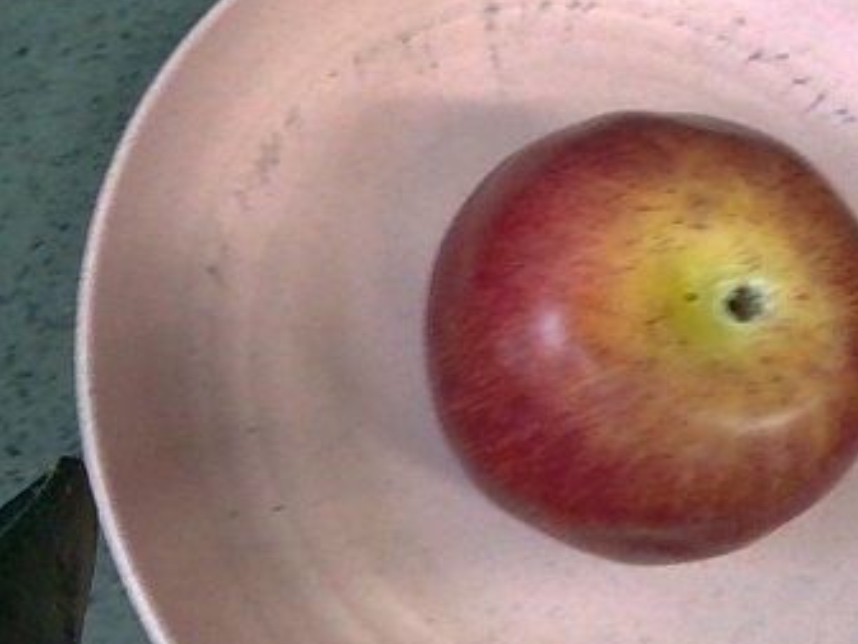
**Question:** If you stood where the camera is, facing the same way, which way, left or right, would you turn your head to look straight at the apple? Answer in JSON.
**Answer:** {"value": "right"}

**Question:** Suppose the apple gets flicked horizontally so it crosses the whole picture before leaving. Does it go right or left? Answer in JSON.
**Answer:** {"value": "left"}

